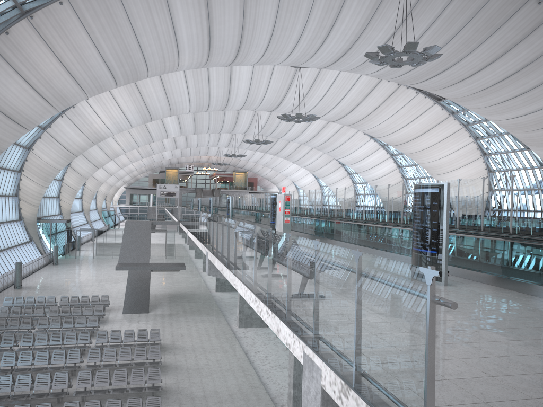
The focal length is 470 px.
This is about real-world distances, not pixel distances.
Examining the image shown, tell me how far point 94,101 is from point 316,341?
4186 centimetres

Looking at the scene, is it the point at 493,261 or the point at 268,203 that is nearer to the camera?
the point at 493,261

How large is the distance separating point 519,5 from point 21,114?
30094mm

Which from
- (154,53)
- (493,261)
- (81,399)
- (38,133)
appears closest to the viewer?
(493,261)

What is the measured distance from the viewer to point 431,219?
8.75m

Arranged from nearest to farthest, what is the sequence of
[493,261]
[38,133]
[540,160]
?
1. [493,261]
2. [38,133]
3. [540,160]

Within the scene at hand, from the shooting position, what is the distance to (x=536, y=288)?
774 centimetres

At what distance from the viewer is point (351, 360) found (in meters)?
3.63

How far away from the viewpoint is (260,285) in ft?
22.4

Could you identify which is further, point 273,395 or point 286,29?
point 286,29

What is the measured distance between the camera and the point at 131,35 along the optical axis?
86.0 feet

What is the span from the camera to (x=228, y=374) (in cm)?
1748

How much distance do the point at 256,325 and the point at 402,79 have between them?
2343cm

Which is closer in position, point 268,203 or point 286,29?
point 286,29

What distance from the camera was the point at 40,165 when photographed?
143 ft

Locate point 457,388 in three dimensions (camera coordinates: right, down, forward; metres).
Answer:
(1.45, 1.44, 3.66)

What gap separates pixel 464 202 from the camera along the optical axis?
1217 cm

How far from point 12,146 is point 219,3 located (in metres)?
22.0

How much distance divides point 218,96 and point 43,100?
2133 centimetres

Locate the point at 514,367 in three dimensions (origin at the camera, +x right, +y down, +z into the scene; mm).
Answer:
(2169, 1464, 4196)

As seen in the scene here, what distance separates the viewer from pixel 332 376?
13.2 ft

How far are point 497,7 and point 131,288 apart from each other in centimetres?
2794

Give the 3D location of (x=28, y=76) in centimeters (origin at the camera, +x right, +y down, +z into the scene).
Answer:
(-1315, -690, 2544)
